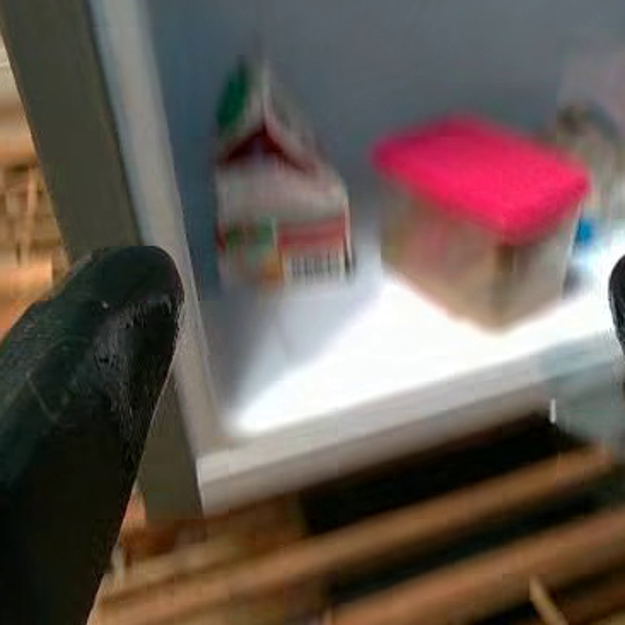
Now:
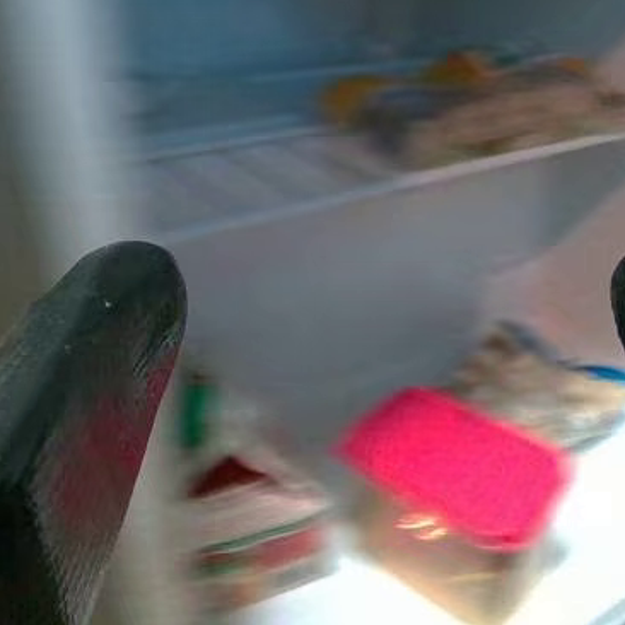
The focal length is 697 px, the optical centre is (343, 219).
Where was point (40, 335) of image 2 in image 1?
on the gripper
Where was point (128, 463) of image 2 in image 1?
on the gripper
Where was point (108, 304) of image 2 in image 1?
on the gripper
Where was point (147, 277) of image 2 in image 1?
on the gripper
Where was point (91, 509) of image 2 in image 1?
on the gripper
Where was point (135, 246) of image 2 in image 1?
on the gripper
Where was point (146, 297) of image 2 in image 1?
on the gripper
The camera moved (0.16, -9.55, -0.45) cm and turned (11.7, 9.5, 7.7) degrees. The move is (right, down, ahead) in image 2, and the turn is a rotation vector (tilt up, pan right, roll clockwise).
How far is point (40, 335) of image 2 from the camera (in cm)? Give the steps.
Same point in image 1: it moves with the camera, so can't triangulate
Depth ≈ 7.0 cm
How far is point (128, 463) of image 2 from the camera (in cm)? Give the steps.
Same point in image 1: it moves with the camera, so can't triangulate
Depth ≈ 8.1 cm
